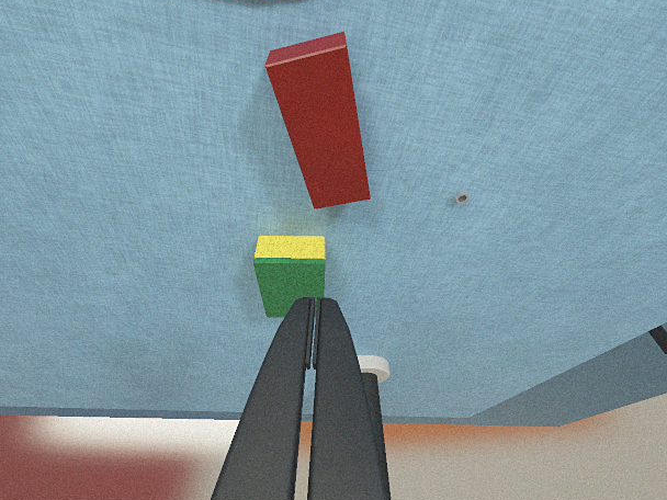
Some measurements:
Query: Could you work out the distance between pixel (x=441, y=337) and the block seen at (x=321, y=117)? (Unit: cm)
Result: approx. 38.0 cm
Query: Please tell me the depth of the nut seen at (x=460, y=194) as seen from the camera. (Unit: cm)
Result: approx. 24.5 cm
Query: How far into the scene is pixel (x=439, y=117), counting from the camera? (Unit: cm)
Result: approx. 20.2 cm
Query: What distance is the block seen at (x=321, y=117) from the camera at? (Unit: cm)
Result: approx. 17.5 cm
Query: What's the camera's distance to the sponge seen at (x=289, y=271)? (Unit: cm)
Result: approx. 26.8 cm
